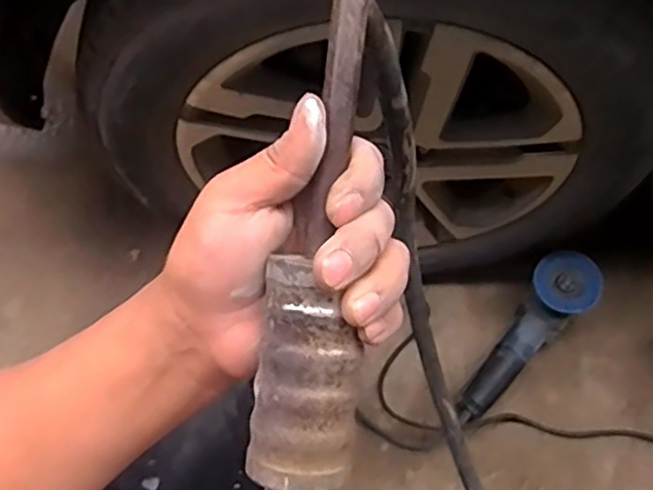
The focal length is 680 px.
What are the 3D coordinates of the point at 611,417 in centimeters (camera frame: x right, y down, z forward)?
(46.7, 28.2, 109.9)

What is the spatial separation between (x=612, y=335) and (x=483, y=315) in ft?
0.736

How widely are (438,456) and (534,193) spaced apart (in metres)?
0.443

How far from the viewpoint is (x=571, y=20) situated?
63.2cm

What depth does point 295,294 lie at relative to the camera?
29.6cm

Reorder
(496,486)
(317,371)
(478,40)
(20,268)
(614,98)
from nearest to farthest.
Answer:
1. (317,371)
2. (478,40)
3. (614,98)
4. (496,486)
5. (20,268)

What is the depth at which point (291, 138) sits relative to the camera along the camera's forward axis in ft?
0.998

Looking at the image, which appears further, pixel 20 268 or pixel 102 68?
pixel 20 268

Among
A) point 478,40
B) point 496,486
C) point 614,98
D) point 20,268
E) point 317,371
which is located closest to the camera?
point 317,371

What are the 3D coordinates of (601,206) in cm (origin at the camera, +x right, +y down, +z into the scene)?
(38.5, -5.4, 93.9)

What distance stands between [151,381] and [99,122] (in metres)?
0.503

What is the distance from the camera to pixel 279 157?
306 mm

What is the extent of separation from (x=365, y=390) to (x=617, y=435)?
0.422 metres

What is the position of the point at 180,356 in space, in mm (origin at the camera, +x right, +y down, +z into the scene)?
(-71, 54, 335)

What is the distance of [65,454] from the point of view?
0.352 m

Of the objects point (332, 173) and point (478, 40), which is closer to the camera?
point (332, 173)

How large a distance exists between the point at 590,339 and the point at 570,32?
0.661m

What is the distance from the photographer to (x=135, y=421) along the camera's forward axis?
1.145ft

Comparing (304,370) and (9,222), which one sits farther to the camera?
(9,222)

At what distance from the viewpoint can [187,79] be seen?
71.0cm

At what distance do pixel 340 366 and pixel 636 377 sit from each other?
38.82 inches

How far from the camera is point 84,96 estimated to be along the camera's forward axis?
0.752 m

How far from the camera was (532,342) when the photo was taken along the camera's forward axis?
1072mm
